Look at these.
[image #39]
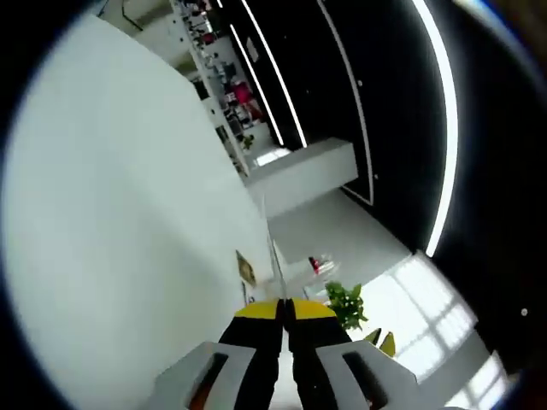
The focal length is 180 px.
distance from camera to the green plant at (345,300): 92 cm
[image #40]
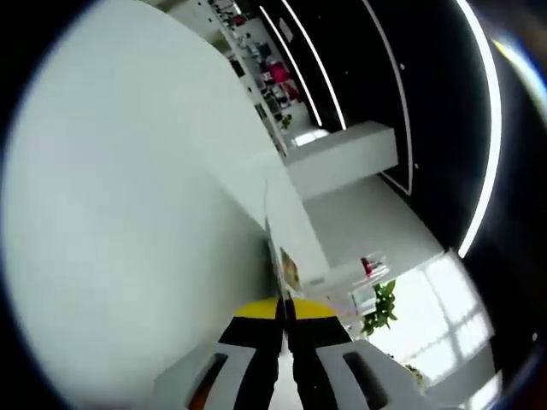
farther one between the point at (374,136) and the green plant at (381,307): the point at (374,136)
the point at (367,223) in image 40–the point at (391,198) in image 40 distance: 87 cm
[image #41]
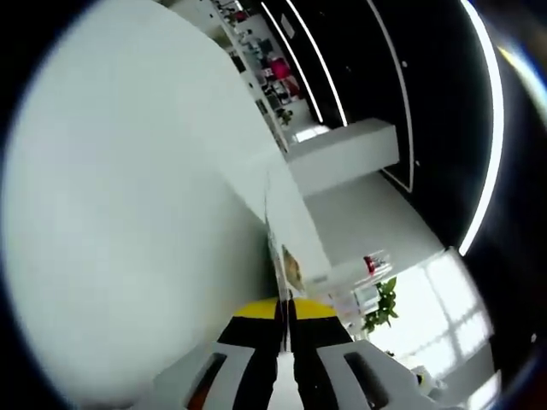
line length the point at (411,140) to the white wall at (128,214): 312 cm
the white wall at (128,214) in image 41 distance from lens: 6 cm
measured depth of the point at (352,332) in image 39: 189 cm
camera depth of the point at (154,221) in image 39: 13 cm
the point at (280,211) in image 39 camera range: 317 cm
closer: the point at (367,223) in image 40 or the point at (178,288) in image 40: the point at (178,288) in image 40
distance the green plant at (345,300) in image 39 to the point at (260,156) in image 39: 507 cm
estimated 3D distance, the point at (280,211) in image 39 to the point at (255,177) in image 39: 74 cm
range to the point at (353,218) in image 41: 313 cm
